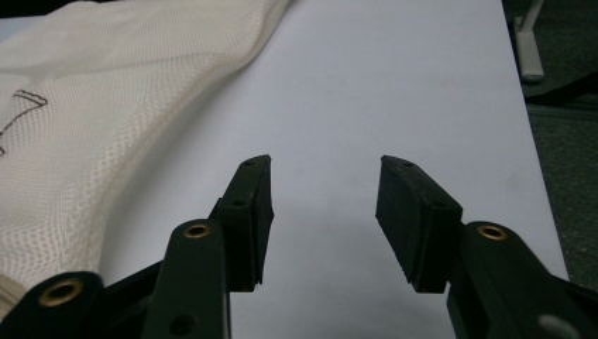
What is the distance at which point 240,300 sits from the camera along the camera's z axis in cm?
14.4

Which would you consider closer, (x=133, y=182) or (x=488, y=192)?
(x=488, y=192)

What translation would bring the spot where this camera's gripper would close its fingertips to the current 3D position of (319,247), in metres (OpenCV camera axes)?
(0.002, 0.033, 0.042)

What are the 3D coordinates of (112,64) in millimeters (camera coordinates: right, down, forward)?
(-192, -108, 314)

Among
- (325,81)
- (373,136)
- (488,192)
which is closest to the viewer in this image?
(488,192)

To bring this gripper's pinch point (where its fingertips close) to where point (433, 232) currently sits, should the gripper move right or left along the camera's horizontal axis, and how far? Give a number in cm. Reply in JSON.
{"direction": "right", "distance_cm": 2.4}

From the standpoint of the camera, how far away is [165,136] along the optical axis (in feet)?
0.749

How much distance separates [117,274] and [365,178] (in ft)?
0.475

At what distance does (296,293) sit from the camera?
142mm

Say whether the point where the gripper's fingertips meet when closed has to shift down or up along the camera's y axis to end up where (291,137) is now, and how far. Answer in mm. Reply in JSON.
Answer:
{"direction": "up", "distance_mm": 28}

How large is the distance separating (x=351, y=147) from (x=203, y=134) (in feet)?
0.351

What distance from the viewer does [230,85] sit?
0.257 meters

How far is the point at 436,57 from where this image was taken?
24.0 centimetres

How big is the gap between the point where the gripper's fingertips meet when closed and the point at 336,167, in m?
0.075

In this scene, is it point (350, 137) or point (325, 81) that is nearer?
point (350, 137)

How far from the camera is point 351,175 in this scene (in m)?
0.180

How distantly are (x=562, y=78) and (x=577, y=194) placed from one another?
0.547 metres

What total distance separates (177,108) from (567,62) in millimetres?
1581

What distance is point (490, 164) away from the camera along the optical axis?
17.0 centimetres

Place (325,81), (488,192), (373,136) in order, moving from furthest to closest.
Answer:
(325,81), (373,136), (488,192)

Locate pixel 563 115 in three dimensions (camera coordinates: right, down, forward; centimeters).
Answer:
(92.5, -18.8, 106.2)

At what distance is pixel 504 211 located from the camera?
15.2 cm

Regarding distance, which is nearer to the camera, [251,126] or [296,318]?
[296,318]

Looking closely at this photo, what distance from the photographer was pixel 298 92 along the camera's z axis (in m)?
0.238

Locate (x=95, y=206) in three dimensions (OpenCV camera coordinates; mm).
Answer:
(-123, 23, 184)
